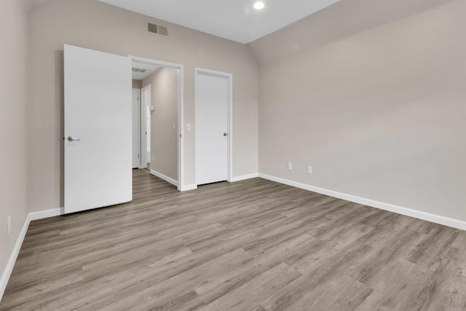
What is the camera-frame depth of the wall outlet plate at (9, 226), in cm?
181.5
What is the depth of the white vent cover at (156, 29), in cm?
367.6
